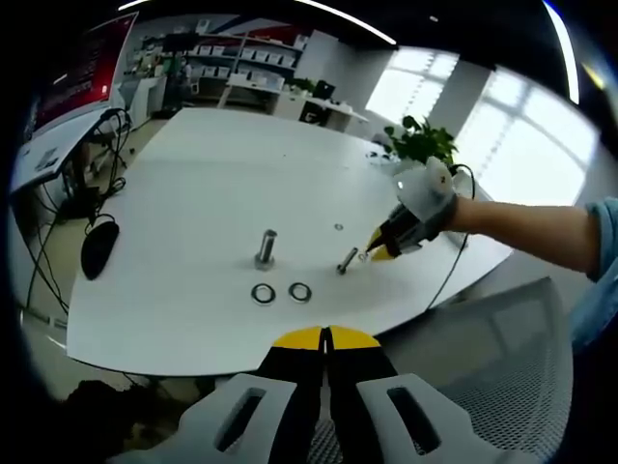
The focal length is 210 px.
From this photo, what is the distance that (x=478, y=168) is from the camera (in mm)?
2017

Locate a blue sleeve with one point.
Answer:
(601, 261)

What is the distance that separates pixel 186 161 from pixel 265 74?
5.099m

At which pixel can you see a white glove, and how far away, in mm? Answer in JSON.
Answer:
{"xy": [425, 188], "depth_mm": 219}

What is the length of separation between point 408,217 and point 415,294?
188mm

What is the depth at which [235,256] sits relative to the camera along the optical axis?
309mm

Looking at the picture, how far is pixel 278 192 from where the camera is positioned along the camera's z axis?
1.568 feet

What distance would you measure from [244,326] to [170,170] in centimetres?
42.5

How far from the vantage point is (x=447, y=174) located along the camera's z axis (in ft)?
0.659

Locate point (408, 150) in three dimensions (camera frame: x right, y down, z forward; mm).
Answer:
(447, -434, 907)

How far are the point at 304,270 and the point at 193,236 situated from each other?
20.3cm

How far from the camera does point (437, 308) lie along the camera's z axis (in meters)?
0.371

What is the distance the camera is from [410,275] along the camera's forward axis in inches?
17.06

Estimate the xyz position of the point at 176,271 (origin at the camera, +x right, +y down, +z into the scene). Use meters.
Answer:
(-0.216, 0.053, 0.246)

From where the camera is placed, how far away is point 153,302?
198 mm

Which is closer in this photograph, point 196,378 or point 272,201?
point 196,378

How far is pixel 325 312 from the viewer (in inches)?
11.74

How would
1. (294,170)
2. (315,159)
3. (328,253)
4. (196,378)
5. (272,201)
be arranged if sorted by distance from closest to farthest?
(196,378) < (328,253) < (272,201) < (294,170) < (315,159)

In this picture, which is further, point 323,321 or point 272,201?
point 272,201
